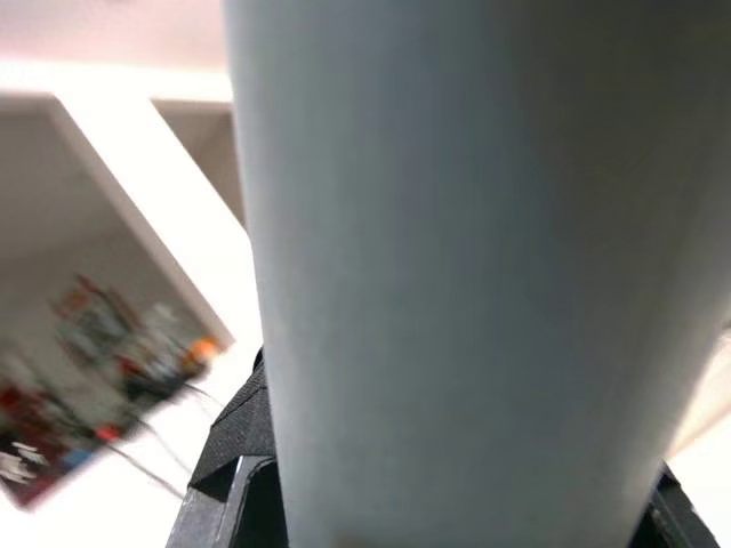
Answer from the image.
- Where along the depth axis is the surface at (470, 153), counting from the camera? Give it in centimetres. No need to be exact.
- It's 5 cm away.
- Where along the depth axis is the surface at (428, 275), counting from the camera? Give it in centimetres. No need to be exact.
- It's 5 cm away.
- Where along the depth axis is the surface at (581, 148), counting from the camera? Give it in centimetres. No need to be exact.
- It's 5 cm away.
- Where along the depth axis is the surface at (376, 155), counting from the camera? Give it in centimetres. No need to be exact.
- It's 5 cm away.
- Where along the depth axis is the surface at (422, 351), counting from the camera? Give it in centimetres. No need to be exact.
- It's 5 cm away.
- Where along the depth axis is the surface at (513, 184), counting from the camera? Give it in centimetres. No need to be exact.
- It's 5 cm away.
